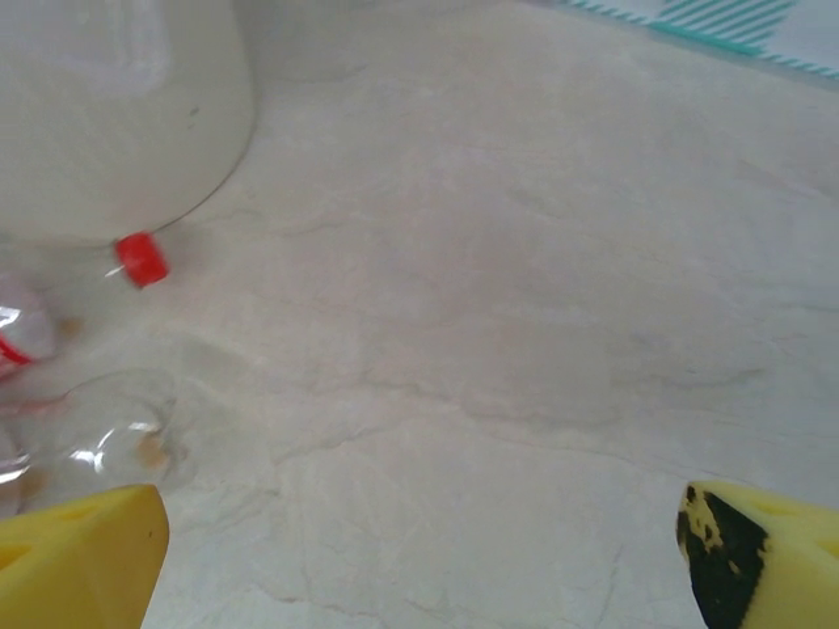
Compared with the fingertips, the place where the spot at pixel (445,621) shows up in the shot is lower.
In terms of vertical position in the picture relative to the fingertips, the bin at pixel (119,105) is further up.
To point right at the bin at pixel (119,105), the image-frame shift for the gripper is up.
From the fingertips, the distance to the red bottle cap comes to 26 cm.
